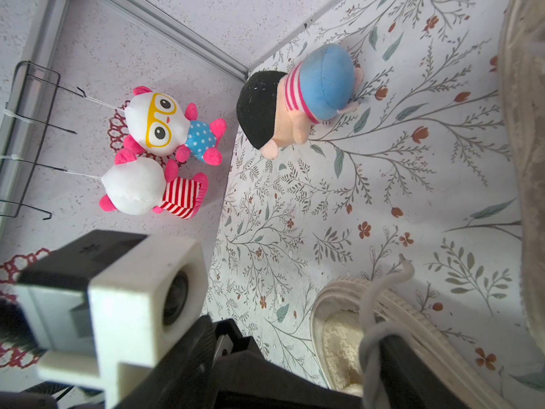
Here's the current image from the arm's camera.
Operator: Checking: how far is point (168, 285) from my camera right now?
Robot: About 0.077 meters.
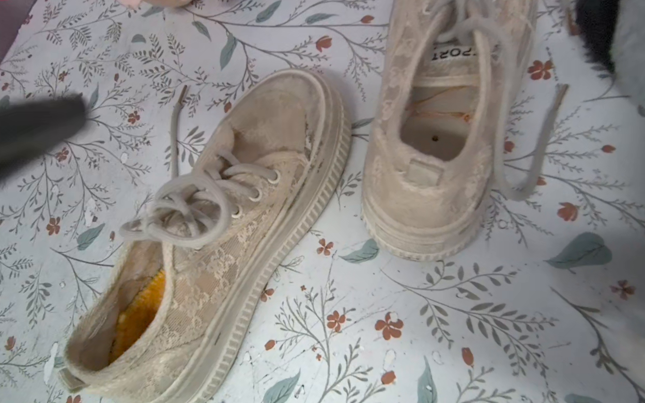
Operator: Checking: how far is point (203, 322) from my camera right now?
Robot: About 0.201 meters.
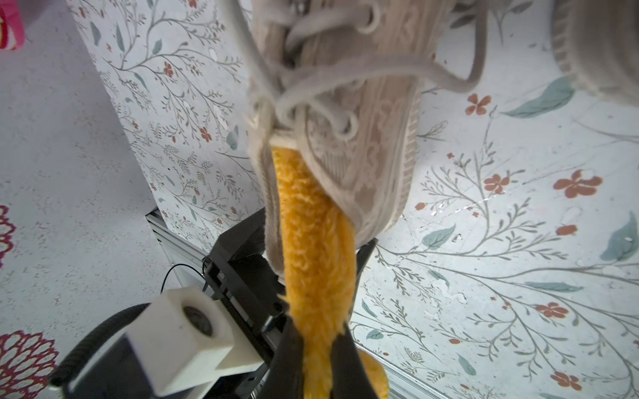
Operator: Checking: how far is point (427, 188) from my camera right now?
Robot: About 0.170 meters.
